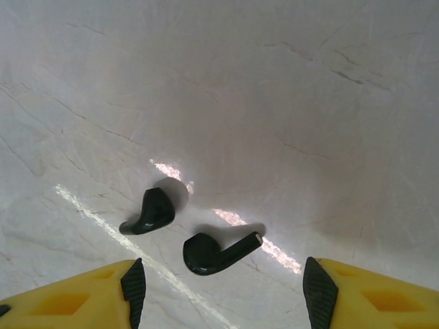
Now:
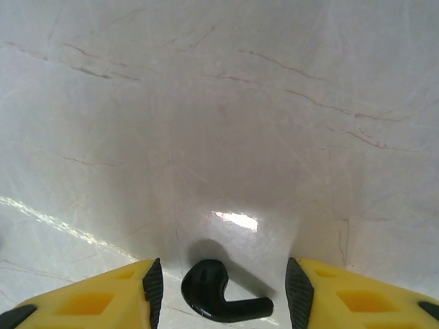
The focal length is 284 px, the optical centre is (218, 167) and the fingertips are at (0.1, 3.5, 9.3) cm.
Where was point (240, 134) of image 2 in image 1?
out of view
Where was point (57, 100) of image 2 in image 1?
[303, 94]
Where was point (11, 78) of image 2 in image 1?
[270, 70]
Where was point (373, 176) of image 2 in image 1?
out of view
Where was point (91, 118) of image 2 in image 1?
[327, 114]
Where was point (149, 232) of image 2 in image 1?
[335, 224]
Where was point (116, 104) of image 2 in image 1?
[357, 106]
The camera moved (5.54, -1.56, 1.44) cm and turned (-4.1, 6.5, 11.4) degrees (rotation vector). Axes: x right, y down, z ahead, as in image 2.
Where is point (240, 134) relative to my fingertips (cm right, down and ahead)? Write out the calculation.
Same point in image 1: out of view, so can't triangulate
Depth by eye ≈ 7.5 cm
Right of the camera = (x - centre x) × depth / focal length = (240 - 218) × 7.5 / 284 = 0.6 cm
Down from the camera = (y - centre y) × depth / focal length = (134 - 167) × 7.5 / 284 = -0.9 cm
Offset = (right, down, depth) - fingertips = (0.6, -0.9, 7.5) - (0.1, 3.5, 9.3) = (0.5, -4.4, -1.8) cm
Between the fingers? no
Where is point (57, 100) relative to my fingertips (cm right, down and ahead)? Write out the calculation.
Same point in image 1: (303, 94)
Lens distortion: small
Without the rotation = (303, 94) rotated by (4.1, -6.5, -11.4) degrees = (253, 62)
Shift in x = 253 - 57 = 196 px
Pixels from centre = 253 - 218 = 35 px
Depth = (focal length × move right - pixels from centre × move ahead) / shift = (284 × 5.54 - 35 × 1.44) / 196 = (1573.36 - 50.4) / 196 = 1522.96 / 196 = 7.8 cm
Right of the camera = (x - centre x) × depth / focal length = (57 - 218) × 7.8 / 284 = -4.4 cm
Down from the camera = (y - centre y) × depth / focal length = (100 - 167) × 7.8 / 284 = -1.8 cm
Offset = (right, down, depth) - fingertips = (-4.4, -1.8, 7.8) - (0.1, 3.5, 9.3) = (-4.5, -5.3, -1.5) cm
Between the fingers? no
